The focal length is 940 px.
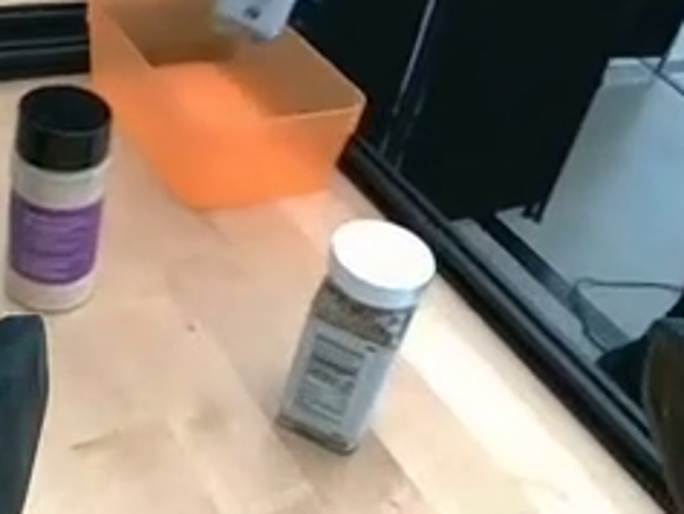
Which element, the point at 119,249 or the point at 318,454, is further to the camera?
the point at 119,249

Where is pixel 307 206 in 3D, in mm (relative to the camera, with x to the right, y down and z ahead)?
(-24, -33, 603)

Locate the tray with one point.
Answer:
(235, 125)

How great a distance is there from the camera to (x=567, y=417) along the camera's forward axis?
513 mm

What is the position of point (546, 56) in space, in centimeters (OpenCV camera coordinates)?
(40.4, -40.3, 188.2)

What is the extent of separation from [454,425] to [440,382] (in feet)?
0.095

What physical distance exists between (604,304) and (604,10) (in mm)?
610

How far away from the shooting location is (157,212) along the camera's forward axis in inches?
21.99

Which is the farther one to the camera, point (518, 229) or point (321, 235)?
point (518, 229)

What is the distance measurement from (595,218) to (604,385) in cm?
186.3

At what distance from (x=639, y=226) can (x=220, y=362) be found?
6.568ft

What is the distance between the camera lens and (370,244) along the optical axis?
41.0cm

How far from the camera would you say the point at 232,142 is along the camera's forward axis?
535 mm

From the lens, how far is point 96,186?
1.441 feet

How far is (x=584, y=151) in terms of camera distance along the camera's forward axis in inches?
100.80

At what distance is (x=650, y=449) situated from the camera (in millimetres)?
488

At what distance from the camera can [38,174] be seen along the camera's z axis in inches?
16.55

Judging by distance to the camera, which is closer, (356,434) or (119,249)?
(356,434)
